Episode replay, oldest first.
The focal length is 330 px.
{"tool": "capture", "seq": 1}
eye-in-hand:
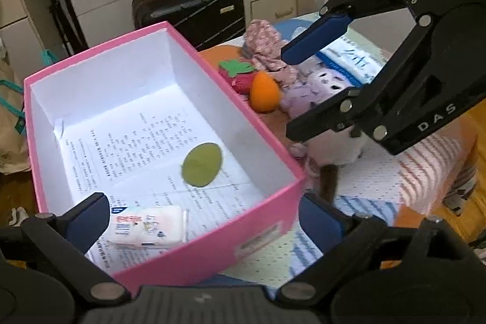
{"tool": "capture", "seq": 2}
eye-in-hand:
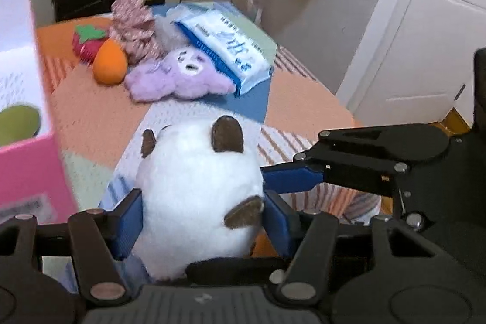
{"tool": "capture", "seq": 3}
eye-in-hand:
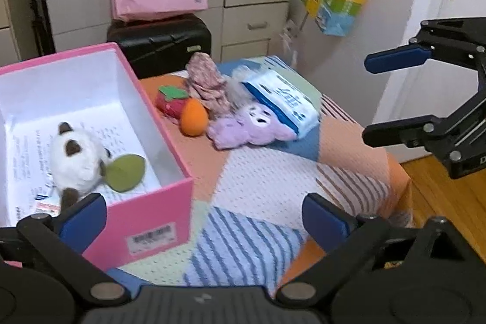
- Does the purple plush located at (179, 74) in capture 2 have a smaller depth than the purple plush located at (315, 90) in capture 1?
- yes
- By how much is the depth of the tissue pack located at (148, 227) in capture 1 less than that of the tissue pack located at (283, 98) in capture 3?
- 17.3 cm
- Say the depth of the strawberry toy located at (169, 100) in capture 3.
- about 49.0 cm
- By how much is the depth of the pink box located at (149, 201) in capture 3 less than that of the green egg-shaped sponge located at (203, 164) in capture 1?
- 12.1 cm
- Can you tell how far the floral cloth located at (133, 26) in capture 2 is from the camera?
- about 37.6 cm
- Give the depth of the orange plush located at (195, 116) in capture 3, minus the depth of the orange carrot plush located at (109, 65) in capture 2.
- 10.8 cm
